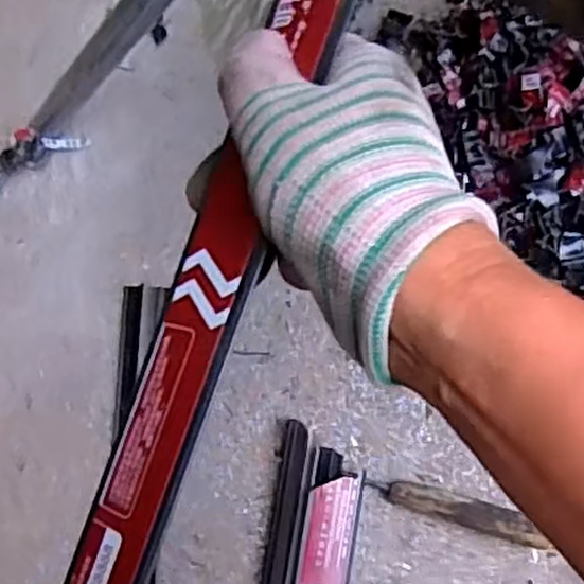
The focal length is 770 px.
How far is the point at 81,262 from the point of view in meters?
0.691

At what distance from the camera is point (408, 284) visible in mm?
228

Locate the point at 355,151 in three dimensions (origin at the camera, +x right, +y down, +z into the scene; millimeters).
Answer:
(19, -41, 241)

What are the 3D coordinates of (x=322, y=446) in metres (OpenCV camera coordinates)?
(0.025, 0.129, 0.619)

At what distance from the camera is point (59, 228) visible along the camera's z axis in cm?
69.1

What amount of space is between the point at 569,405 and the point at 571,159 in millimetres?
462

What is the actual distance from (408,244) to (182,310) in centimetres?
9.7

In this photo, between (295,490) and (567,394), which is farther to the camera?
(295,490)

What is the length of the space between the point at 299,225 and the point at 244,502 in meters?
0.430

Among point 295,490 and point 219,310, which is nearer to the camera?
point 219,310

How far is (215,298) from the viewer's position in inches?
10.75

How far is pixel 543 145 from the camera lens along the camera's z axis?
24.70 inches

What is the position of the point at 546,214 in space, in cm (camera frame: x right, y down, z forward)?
(19.9, -5.7, 61.0)

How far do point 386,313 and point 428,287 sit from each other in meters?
0.015

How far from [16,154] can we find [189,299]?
457 millimetres

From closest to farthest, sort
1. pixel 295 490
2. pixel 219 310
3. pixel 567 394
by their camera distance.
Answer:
pixel 567 394 < pixel 219 310 < pixel 295 490

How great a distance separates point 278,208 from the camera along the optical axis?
0.245 m

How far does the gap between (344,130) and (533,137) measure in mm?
427

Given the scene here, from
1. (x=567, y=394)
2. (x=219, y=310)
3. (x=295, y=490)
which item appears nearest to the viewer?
(x=567, y=394)

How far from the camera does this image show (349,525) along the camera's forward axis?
0.593m

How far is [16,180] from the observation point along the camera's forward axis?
696 millimetres

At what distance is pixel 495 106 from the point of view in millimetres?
639
